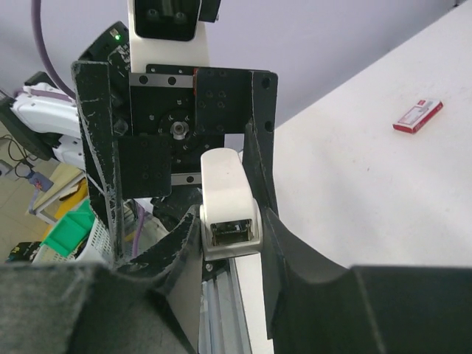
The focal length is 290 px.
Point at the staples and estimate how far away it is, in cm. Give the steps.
Pixel: (417, 116)
Edges: (401, 131), (436, 99)
Apparent size = √((436 - 401)² + (131 - 99)²) = 47 px
Real size ≈ 7.6 cm
Distance = focal length · real size / apparent size = 290 · 7.6 / 47 = 46.9 cm
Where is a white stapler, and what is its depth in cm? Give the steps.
Pixel: (224, 184)
Edges: (201, 206), (255, 199)
Apparent size = √((255 - 201)² + (206 - 199)²) = 54 px
Real size ≈ 2.3 cm
Distance = focal length · real size / apparent size = 290 · 2.3 / 54 = 12.4 cm
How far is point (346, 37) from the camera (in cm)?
71.2
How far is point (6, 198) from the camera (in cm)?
254.9
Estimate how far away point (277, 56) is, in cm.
71.8
